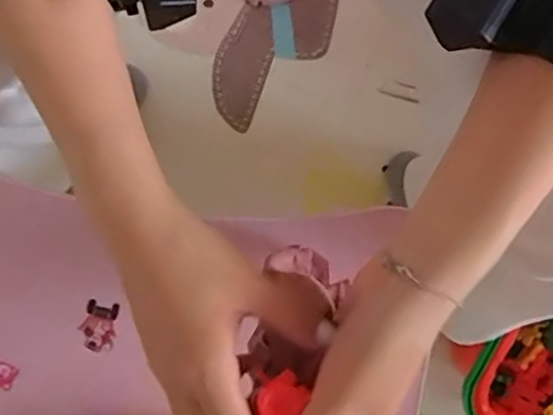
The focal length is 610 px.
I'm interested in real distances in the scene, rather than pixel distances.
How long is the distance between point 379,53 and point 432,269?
0.497 metres

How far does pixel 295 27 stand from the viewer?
74.8 cm

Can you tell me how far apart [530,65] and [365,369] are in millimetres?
166

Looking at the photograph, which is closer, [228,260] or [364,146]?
[228,260]

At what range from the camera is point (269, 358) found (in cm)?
36.1

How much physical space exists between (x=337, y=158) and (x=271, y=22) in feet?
0.633

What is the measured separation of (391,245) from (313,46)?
1.642ft

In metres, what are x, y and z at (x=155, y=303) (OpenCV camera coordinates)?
(-0.057, 0.043, 0.298)

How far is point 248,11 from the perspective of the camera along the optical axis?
75.4cm

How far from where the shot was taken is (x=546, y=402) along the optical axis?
2.255 feet

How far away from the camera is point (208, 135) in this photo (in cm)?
76.4

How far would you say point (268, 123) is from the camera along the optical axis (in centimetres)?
76.7

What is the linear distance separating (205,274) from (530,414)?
0.539m

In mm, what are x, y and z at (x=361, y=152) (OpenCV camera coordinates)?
(108, -71, 766)

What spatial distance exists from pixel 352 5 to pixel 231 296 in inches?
21.45

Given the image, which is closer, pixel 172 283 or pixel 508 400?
pixel 172 283

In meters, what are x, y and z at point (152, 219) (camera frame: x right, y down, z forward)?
(-0.060, 0.004, 0.303)

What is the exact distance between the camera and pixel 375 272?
30.3 cm

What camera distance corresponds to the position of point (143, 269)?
30.1cm

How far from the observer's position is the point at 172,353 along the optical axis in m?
0.293
